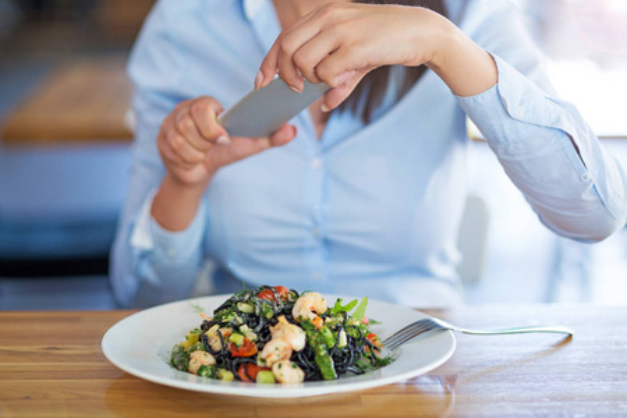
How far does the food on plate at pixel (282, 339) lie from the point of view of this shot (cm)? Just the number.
90
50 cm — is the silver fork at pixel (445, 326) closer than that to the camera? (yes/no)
No.
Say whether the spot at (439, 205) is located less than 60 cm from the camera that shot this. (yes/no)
No.
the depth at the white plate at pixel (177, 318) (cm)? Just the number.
103
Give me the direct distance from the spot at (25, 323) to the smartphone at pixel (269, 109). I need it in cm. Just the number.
30
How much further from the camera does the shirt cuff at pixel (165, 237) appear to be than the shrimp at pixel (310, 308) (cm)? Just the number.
38
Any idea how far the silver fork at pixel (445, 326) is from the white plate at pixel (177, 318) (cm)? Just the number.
23
